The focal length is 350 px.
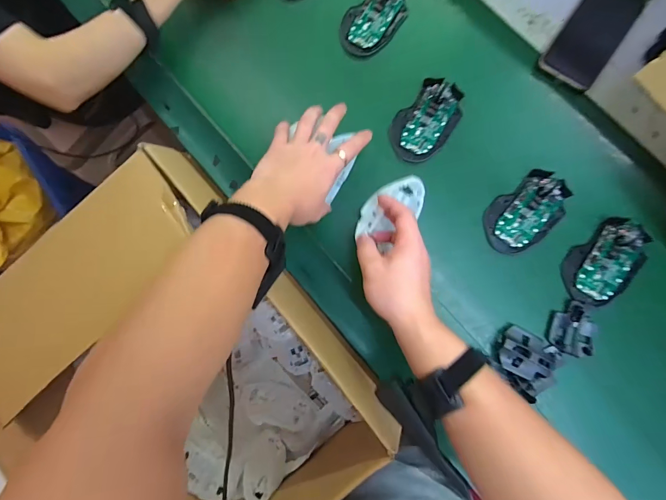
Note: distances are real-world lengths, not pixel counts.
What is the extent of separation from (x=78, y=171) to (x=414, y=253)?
847mm

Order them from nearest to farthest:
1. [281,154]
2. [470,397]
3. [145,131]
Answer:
[470,397] < [281,154] < [145,131]

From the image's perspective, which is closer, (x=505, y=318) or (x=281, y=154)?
(x=281, y=154)

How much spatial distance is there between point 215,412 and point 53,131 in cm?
74.6

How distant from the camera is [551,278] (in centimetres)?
46.6

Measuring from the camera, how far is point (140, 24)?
459 millimetres

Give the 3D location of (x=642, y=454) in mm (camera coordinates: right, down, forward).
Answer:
(394, 260, 478)

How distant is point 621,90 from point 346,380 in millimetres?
513

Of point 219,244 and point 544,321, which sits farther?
point 544,321

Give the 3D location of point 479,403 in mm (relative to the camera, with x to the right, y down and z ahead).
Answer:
(123, 129, 309)

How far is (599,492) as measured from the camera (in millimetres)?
268

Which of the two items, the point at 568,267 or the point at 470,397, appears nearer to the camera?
the point at 470,397

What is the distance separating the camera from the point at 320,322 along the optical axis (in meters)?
0.465

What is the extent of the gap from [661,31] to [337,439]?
720mm

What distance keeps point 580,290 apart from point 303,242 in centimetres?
35.4

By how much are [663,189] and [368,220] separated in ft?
1.274

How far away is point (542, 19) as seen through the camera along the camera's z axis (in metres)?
0.484

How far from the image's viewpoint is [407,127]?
47.8 cm

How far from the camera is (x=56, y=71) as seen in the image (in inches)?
16.09

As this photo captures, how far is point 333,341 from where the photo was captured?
0.459 metres

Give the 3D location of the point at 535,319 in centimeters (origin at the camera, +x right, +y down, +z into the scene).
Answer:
(25.6, 8.7, 46.3)

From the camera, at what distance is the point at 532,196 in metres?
0.459

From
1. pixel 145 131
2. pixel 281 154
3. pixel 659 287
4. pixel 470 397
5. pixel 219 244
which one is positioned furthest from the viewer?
pixel 145 131
